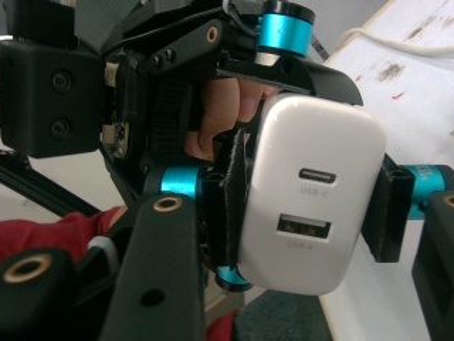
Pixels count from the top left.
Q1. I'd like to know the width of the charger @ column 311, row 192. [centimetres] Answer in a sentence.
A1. My estimate is 3.5 cm.

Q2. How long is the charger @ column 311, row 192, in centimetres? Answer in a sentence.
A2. I'd say 5.8 cm.

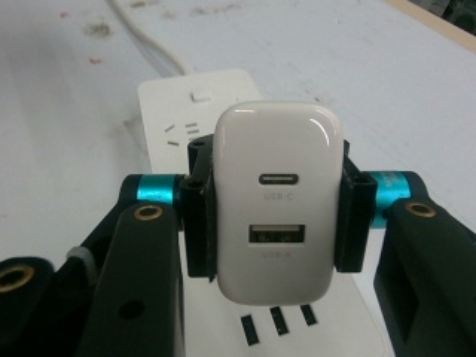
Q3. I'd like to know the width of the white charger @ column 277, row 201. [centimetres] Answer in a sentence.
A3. My estimate is 3.4 cm.

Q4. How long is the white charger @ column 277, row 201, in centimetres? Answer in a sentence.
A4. I'd say 6.0 cm.

